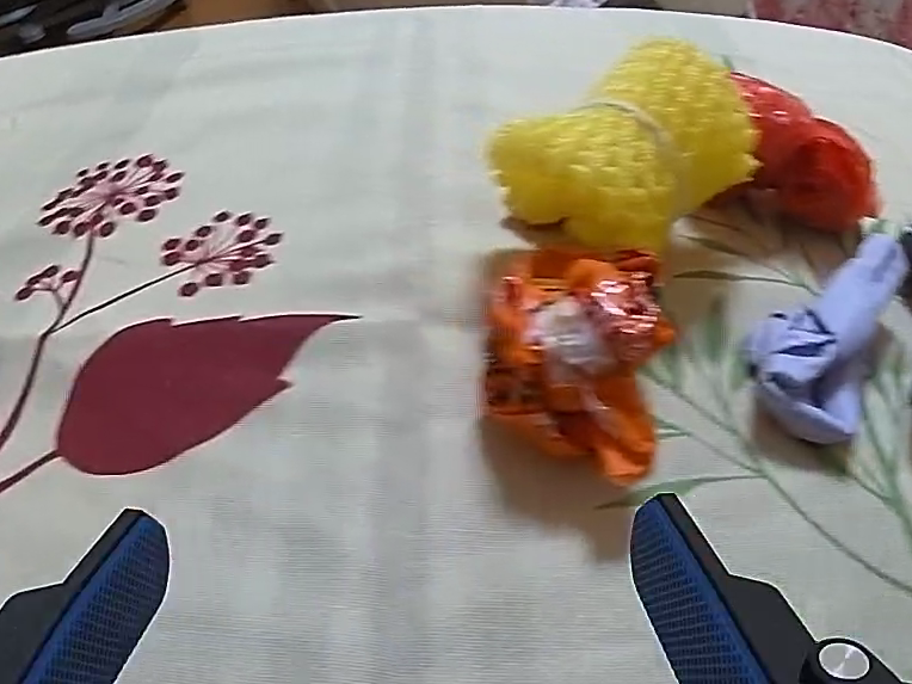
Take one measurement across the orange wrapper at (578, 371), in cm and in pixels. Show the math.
Actual size ≈ 4.6 cm
Opposite edges: (575, 458), (584, 255)
Apparent size = √((584 − 575)² + (458 − 255)²) = 203 px
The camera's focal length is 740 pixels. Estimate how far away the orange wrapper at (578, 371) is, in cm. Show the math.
Distance from the camera = focal length × actual size / apparent size = 740 × 4.6 / 203 = 16.8 cm
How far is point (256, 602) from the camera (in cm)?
15.1
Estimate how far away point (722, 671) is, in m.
0.08
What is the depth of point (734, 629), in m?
0.08
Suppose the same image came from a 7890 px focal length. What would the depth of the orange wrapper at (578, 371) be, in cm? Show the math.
Distance from the camera = focal length × actual size / apparent size = 7890 × 4.6 / 203 = 178.8 cm
